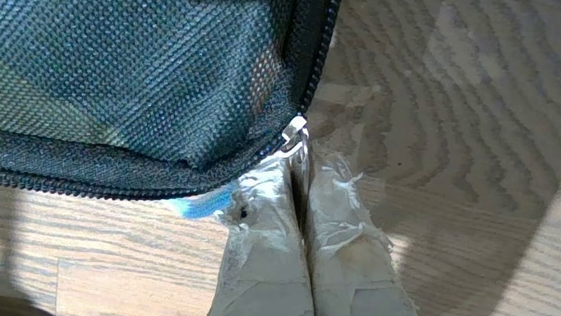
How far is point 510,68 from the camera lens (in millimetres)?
287

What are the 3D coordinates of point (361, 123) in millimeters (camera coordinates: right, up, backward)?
(52, 23, -305)

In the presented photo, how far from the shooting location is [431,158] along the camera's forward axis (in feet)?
1.036

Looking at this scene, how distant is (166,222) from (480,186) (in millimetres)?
228

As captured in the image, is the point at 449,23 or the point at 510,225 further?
the point at 510,225

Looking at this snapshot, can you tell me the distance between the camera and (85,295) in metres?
0.362

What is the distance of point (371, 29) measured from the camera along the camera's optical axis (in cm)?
27.7

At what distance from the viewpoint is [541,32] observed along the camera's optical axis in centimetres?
27.8

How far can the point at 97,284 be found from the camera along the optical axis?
35.7 centimetres

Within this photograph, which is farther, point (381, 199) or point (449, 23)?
point (381, 199)

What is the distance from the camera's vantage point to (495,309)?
1.270 ft

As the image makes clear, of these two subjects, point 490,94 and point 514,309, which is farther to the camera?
point 514,309

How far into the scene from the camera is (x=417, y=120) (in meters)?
0.304

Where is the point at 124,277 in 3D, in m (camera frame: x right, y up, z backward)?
(-0.127, -0.097, -0.355)

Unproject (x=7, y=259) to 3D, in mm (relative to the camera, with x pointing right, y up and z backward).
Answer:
(-217, -80, -341)

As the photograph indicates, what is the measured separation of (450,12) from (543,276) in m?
0.233

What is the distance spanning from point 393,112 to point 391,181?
0.170 ft

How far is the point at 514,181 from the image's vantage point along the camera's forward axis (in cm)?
32.4

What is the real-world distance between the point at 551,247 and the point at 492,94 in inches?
5.70

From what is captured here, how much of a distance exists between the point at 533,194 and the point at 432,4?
158 millimetres

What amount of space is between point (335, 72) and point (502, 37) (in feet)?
0.326
